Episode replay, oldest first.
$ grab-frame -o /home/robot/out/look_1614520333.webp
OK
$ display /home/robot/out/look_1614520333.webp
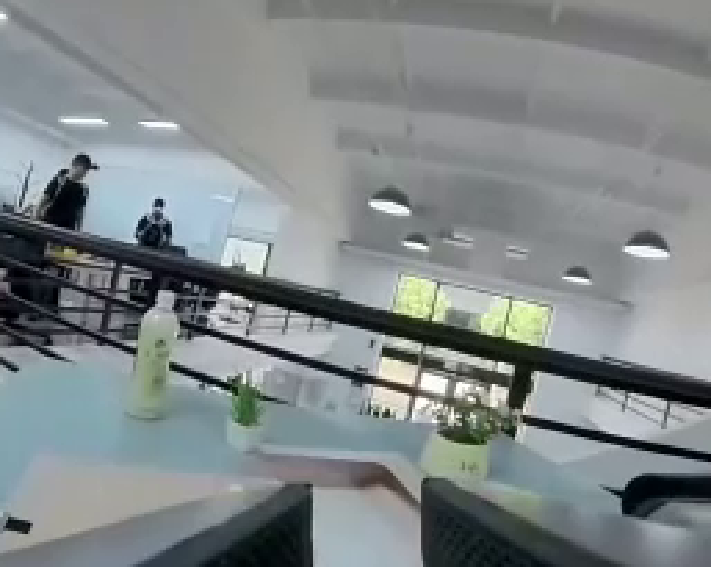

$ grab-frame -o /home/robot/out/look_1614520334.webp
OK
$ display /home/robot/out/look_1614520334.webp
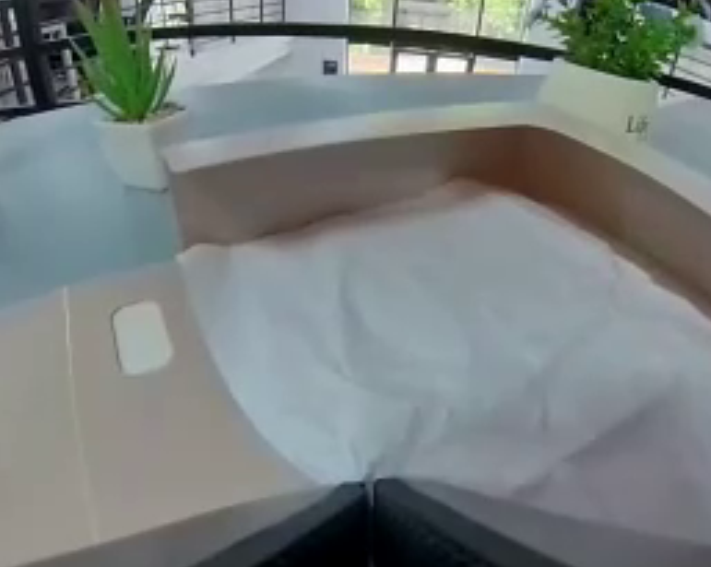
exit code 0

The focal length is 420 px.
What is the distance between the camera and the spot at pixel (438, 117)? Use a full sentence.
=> The spot at pixel (438, 117) sits 0.2 m from the camera.
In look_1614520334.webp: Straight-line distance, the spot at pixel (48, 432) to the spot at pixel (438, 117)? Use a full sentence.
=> As the crow flies, the spot at pixel (48, 432) to the spot at pixel (438, 117) is 0.2 m.
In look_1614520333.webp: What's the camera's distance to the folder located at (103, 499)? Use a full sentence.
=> The folder located at (103, 499) is at a depth of 0.4 m.
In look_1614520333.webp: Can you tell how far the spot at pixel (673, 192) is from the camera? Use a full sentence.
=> The camera is separated from the spot at pixel (673, 192) by 5.2 m.
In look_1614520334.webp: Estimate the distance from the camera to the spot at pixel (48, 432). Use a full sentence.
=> The spot at pixel (48, 432) has a depth from the camera of 0.1 m.
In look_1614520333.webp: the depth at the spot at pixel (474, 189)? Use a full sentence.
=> Measured from the camera, the spot at pixel (474, 189) is 6.4 m away.
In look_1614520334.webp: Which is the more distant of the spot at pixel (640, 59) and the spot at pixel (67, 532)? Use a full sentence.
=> Of the spot at pixel (640, 59) and the spot at pixel (67, 532), the one sitting further away is the spot at pixel (640, 59).
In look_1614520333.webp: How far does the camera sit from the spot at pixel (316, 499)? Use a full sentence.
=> The spot at pixel (316, 499) sits 0.5 m from the camera.
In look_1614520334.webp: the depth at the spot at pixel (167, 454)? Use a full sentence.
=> The estimated depth of the spot at pixel (167, 454) from the camera is 0.1 m.
